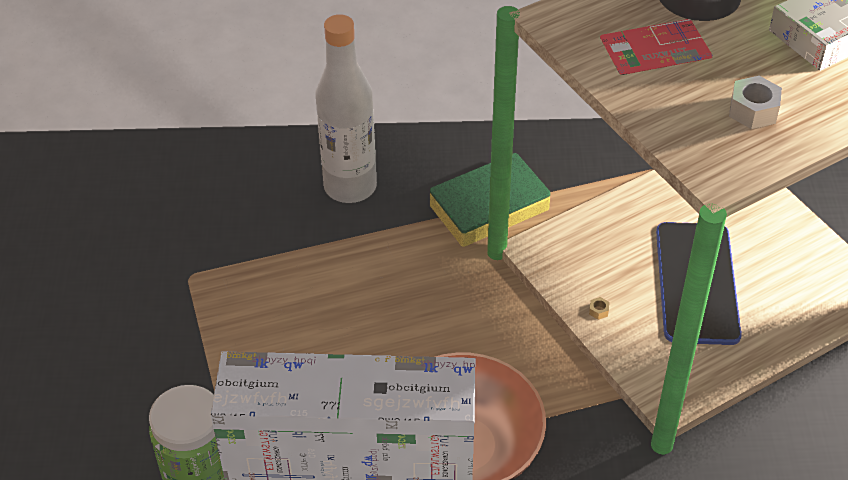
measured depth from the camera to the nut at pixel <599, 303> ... 4.6 feet.
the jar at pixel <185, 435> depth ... 3.8 feet.
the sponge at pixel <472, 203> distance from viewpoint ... 4.9 feet.
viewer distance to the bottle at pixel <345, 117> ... 4.7 feet.
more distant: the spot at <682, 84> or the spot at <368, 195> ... The spot at <368, 195>.
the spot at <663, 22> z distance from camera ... 4.0 feet.
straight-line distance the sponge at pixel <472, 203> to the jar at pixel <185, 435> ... 1.5 feet.
